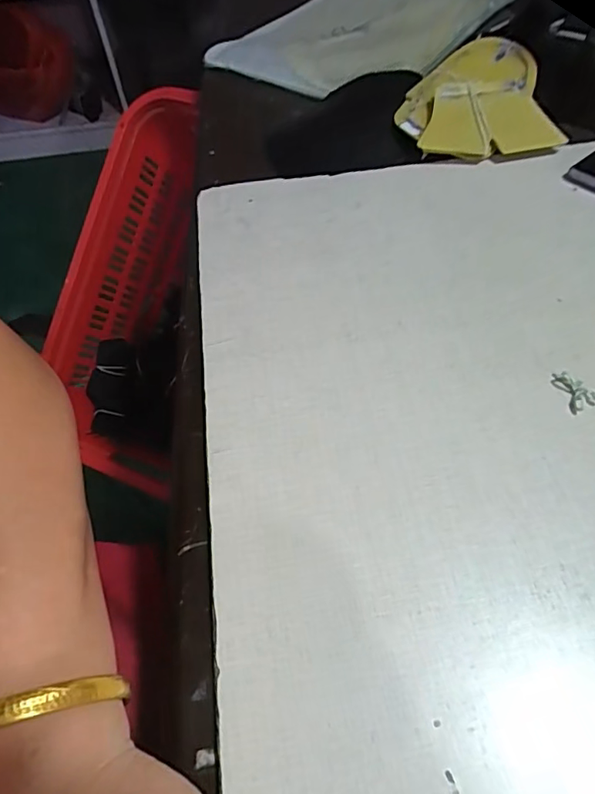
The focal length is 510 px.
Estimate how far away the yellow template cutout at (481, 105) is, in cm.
43.0
